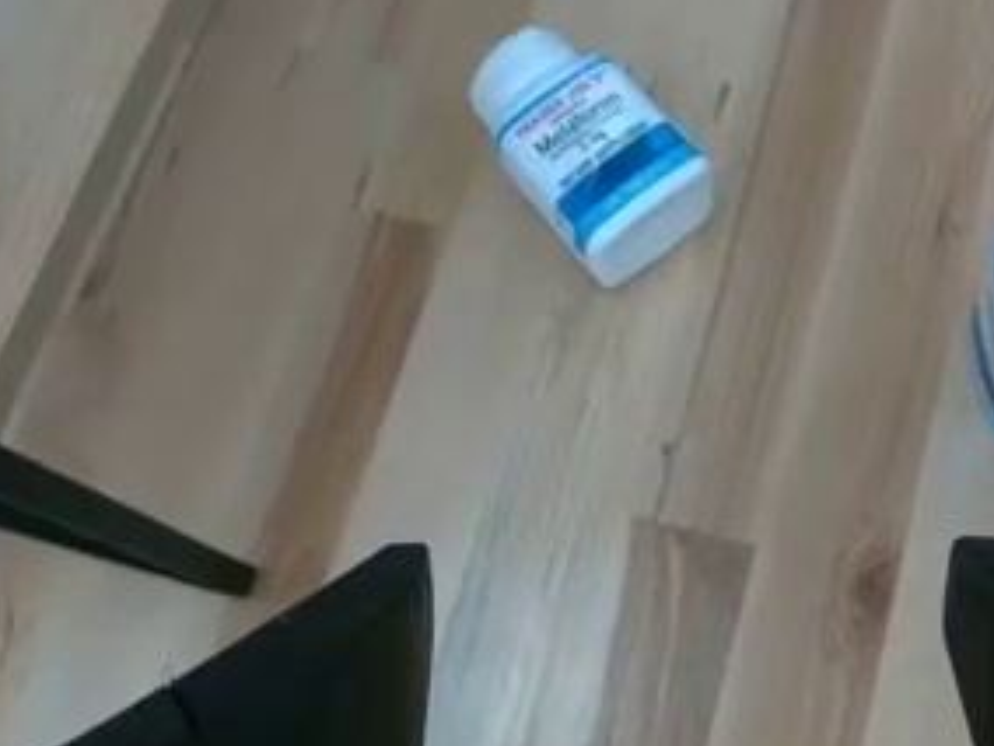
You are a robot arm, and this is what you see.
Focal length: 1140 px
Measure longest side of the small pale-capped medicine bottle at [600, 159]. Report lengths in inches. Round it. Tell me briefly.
My estimate is 4 inches.

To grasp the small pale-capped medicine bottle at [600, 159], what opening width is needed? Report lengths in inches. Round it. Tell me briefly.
Something like 2 inches.

